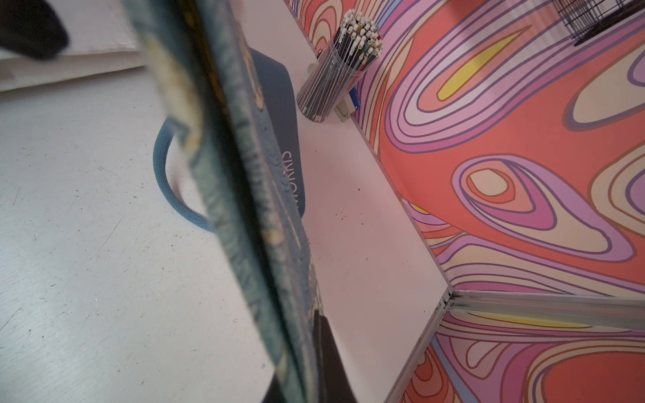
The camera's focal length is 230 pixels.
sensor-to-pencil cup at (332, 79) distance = 0.42m.
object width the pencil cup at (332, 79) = 0.08m.
